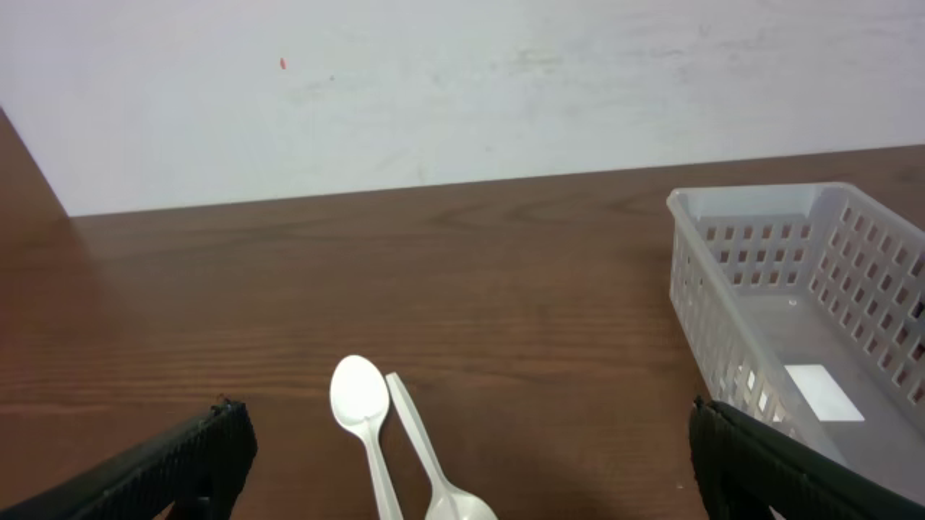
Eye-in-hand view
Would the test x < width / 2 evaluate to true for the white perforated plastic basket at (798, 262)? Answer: No
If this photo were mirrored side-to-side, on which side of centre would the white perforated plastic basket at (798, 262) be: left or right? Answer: Left
